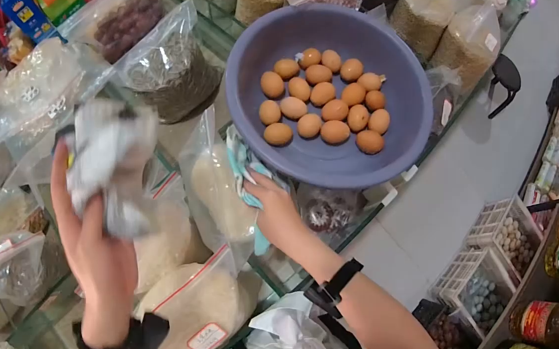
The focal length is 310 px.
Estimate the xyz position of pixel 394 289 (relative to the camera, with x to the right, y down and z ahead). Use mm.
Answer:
(588, 560, 1380)

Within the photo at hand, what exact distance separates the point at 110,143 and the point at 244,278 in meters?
0.430

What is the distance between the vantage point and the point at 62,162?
230mm

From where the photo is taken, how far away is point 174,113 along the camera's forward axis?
27.21 inches

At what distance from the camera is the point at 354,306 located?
14.49 inches

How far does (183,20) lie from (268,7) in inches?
7.81

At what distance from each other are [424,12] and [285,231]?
2.079 ft

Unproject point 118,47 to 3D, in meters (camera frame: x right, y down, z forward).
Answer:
(-0.372, -0.309, 0.608)

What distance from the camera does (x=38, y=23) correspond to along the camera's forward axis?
3.611 ft

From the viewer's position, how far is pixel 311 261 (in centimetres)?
40.4

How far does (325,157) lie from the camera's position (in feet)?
1.887

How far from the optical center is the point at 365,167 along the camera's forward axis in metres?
0.552

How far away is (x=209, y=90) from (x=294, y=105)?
0.851 ft

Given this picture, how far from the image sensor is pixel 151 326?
0.292m

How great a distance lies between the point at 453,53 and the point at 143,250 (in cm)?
82.3

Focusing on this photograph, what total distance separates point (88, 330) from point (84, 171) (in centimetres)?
15.8

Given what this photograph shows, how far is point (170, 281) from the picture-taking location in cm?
46.6

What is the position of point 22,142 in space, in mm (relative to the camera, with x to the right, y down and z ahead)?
(-610, -90, 540)
